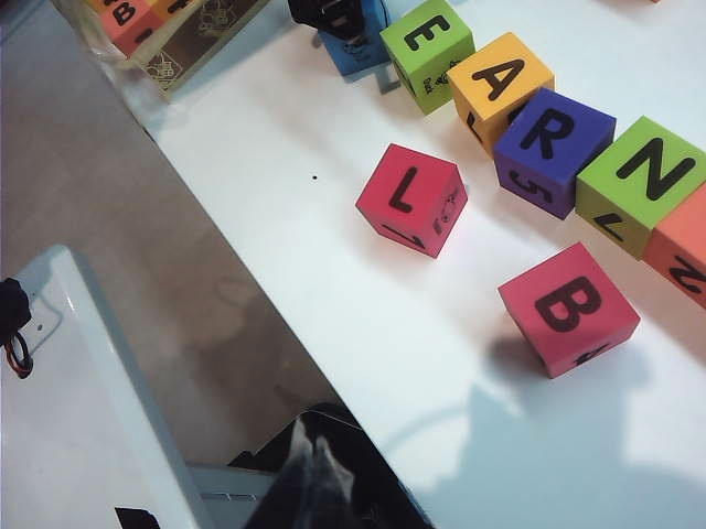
**If this image were shown on a transparent display and viewed from its front, is the blue block at column 351, row 57 to the left or right of the green block at column 651, row 170?
A) left
B) right**
A

**With zero at the image's left edge, would a horizontal ruler reading at the blue block at column 351, row 57 exceed one at the purple block at column 557, row 135?
A) yes
B) no**
B

**If every pixel's x is replaced by image width minus x, does the green block at column 651, row 170 then sit to the right or left of the orange block at column 493, row 83?
A) right
B) left**
B

